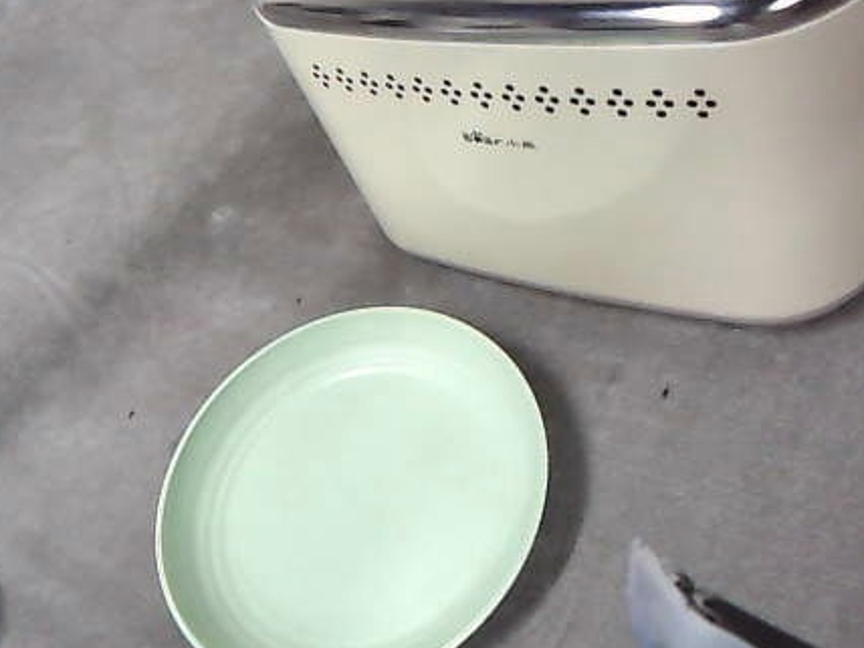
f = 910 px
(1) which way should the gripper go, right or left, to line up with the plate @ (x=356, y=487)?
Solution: right
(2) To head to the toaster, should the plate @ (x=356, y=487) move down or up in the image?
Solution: up
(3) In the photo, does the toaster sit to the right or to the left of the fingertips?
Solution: right
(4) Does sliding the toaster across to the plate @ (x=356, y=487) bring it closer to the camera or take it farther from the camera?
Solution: farther
